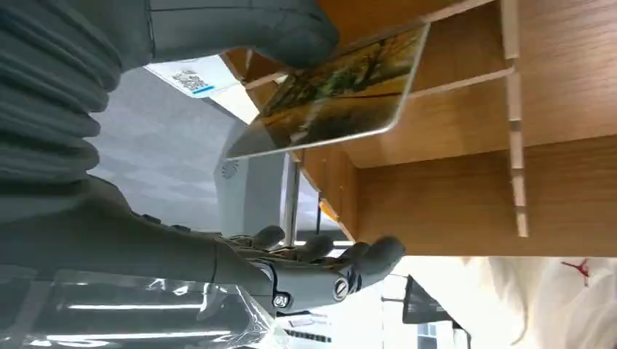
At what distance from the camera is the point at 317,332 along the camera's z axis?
17.419 ft
